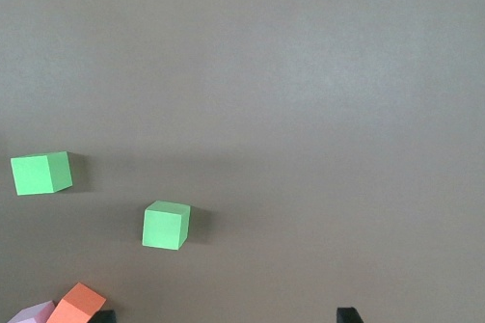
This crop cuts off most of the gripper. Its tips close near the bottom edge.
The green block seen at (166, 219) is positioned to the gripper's left.
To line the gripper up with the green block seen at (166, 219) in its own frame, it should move 12.0cm to the left and 5.3cm down.
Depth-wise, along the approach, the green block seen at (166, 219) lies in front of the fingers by 41.4cm.
